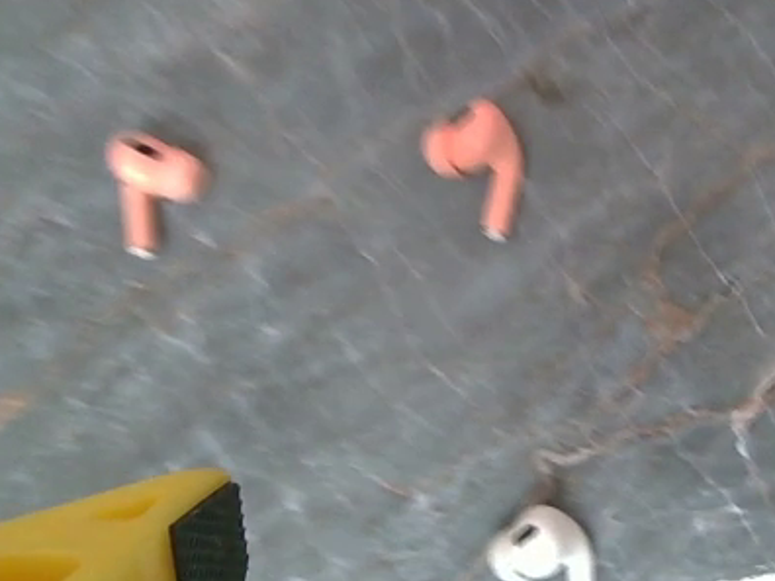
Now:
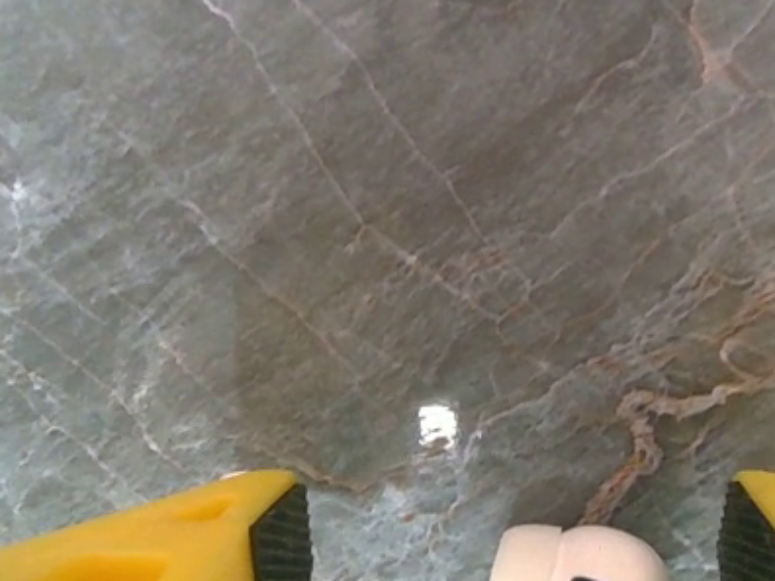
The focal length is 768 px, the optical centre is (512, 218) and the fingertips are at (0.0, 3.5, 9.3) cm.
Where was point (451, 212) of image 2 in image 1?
[458, 352]
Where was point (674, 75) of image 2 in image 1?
[558, 294]
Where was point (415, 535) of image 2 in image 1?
[430, 524]
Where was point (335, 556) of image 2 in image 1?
[387, 535]
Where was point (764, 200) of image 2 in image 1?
[601, 355]
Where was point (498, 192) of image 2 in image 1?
[480, 344]
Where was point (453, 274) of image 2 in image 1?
[457, 382]
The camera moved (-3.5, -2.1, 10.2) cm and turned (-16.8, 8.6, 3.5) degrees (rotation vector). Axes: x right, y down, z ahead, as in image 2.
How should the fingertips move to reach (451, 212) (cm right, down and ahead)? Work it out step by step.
Match in image 1: (458, 352)
Lens distortion: small
Without the rotation = (458, 352) rotated by (16.8, -8.6, -3.5) degrees = (342, 132)
Shift in x = 342 - 451 = -109 px
Pixels from centre = 342 - 512 = -170 px
Depth = (focal length · move right - pixels from centre · move ahead) / shift = (768 · (-3.5) - (-170) · 10.2) / (-109) = (-2688 - (-1734)) / (-109) = -954 / (-109) = 8.8 cm
Right of the camera = (x - centre x) · depth / focal length = (451 - 512) · 8.8 / 768 = -0.7 cm
Down from the camera = (y - centre y) · depth / focal length = (212 - 218) · 8.8 / 768 = -0.1 cm
Offset = (right, down, depth) - fingertips = (-0.7, -0.1, 8.8) - (0.0, 3.5, 9.3) = (-0.7, -3.6, -0.5) cm
Between the fingers? no
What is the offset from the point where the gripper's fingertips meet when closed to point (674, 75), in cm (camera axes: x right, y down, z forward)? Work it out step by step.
Match in image 1: (558, 294)
Lens distortion: small
Without the rotation = (558, 294) rotated by (16.8, -8.6, -3.5) degrees = (439, 67)
Shift in x = 439 - 674 = -235 px
Pixels from centre = 439 - 512 = -73 px
Depth = (focal length · move right - pixels from centre · move ahead) / shift = (768 · (-3.5) - (-73) · 10.2) / (-235) = (-2688 - (-744.6)) / (-235) = -1943.4 / (-235) = 8.3 cm
Right of the camera = (x - centre x) · depth / focal length = (674 - 512) · 8.3 / 768 = 1.8 cm
Down from the camera = (y - centre y) · depth / focal length = (75 - 218) · 8.3 / 768 = -1.5 cm
Offset = (right, down, depth) - fingertips = (1.8, -1.5, 8.3) - (0.0, 3.5, 9.3) = (1.8, -5.0, -1.0) cm
Between the fingers? no
